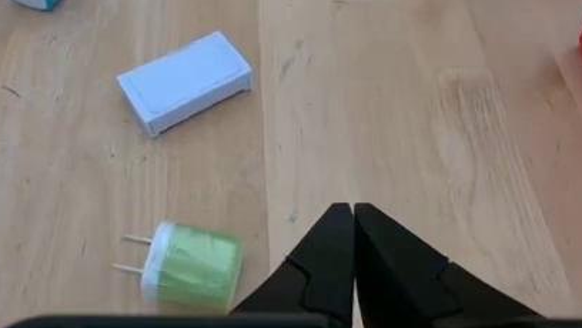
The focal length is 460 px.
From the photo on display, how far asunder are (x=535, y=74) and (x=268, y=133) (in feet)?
0.56

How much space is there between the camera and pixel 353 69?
27.0 centimetres

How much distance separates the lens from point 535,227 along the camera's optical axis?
231 millimetres

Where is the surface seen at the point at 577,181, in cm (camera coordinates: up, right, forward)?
(-1.0, 15.5, 24.5)

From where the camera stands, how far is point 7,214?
0.705 ft

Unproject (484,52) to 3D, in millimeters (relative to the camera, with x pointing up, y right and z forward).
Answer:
(71, 122, 285)

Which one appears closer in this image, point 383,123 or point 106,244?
point 106,244

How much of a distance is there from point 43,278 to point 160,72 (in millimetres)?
110

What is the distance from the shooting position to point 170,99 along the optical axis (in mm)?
232

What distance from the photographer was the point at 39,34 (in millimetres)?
265

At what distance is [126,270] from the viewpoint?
0.678ft

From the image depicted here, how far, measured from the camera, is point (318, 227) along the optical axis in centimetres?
9.0

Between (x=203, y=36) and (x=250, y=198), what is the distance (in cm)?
10.9

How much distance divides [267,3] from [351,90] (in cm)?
8.3

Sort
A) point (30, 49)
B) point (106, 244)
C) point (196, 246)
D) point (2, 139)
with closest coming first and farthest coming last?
point (196, 246) → point (106, 244) → point (2, 139) → point (30, 49)

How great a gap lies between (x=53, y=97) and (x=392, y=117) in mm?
183

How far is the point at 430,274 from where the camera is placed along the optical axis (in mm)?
69

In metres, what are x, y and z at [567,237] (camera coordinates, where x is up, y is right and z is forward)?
(-0.037, 0.139, 0.230)

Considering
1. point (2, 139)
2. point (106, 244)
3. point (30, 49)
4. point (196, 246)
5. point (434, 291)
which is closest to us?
point (434, 291)

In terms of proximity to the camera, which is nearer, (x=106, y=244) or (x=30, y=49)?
(x=106, y=244)

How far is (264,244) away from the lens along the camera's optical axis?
0.711ft

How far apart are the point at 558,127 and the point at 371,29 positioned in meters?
0.12
